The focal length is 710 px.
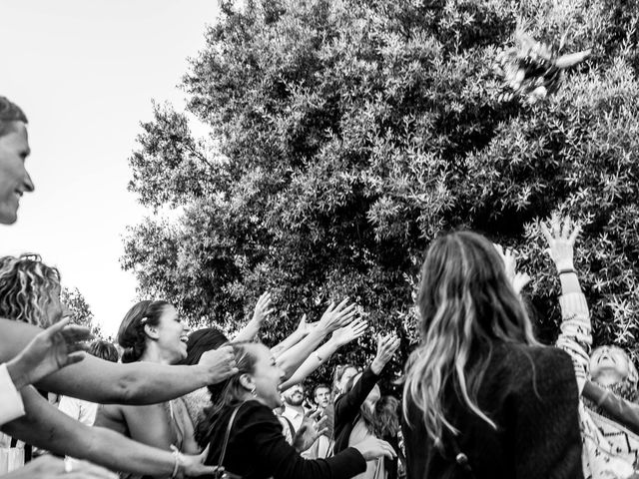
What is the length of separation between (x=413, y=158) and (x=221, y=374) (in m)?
9.07

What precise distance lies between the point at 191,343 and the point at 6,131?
7.75ft

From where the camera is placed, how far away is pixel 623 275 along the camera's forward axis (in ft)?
35.1

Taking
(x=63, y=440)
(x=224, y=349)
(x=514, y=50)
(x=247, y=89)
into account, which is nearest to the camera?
(x=63, y=440)

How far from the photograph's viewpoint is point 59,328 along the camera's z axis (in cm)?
184

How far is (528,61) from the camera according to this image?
9602 millimetres

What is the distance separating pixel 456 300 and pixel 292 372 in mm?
3101

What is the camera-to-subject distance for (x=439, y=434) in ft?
7.12

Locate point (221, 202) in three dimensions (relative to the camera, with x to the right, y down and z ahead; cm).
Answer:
(-228, -87, 1639)

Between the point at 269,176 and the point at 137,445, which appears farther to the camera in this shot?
the point at 269,176

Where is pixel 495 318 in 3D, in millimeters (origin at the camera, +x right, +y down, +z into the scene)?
(568, 256, 2283)

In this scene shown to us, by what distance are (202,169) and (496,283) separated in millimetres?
15555

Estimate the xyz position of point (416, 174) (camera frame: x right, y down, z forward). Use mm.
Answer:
(1590, -1068, 11562)

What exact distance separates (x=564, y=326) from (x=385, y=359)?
2.33 meters

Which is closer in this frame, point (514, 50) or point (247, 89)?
point (514, 50)

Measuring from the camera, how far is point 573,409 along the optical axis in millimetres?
2016

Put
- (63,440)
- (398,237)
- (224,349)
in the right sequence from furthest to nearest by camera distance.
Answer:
(398,237), (224,349), (63,440)

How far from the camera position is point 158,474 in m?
2.86

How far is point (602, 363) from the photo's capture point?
4586 mm

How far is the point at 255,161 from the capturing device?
14922 mm

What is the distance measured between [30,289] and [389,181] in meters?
8.83

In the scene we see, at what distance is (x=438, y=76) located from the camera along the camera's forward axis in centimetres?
1202
